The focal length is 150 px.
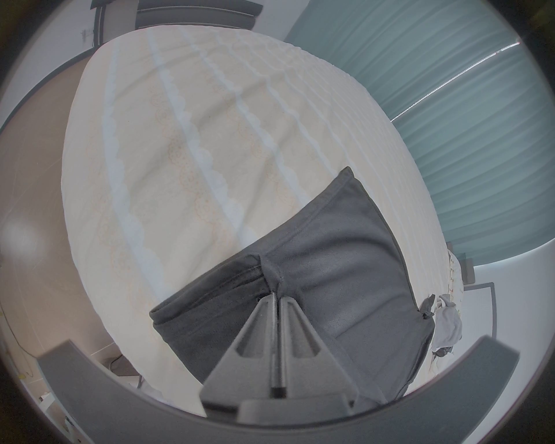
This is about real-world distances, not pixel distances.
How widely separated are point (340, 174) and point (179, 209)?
204 millimetres

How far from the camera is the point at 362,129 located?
1.082 feet

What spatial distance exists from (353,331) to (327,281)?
80 mm

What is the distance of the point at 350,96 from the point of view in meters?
0.413

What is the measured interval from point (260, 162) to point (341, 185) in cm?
11.5

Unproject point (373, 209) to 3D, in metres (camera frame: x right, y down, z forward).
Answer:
(0.158, -0.021, 0.218)

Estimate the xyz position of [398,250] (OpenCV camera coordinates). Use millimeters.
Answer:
(228, 52, 231)

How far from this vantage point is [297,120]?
0.645ft

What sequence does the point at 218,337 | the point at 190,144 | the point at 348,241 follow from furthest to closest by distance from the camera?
the point at 348,241, the point at 190,144, the point at 218,337

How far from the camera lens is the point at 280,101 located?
19.4cm

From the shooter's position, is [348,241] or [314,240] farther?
[348,241]

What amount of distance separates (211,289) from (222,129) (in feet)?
0.491

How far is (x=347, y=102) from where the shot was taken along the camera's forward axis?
35.7cm

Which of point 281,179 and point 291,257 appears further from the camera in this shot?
point 281,179

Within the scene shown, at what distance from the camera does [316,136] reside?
208 mm

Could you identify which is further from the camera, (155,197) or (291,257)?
(291,257)

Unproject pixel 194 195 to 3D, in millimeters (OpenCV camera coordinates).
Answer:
(-66, -21, 111)

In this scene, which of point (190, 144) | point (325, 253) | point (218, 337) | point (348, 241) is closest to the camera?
point (218, 337)

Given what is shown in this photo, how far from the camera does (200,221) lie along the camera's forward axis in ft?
0.356

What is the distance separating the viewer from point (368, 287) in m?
0.171

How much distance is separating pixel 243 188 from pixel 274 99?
17.0 centimetres

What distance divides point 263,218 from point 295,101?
22.2 centimetres

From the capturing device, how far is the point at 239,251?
11.7cm
